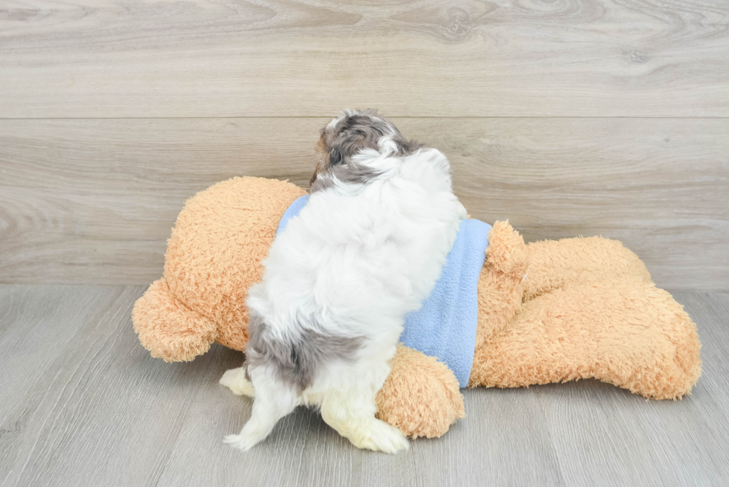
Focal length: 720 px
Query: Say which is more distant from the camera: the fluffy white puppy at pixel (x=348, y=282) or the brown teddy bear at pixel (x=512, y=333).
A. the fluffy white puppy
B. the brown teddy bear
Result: B
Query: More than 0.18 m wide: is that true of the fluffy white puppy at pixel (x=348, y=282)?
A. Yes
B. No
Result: B
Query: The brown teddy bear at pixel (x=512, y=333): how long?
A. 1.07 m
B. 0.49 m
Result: B
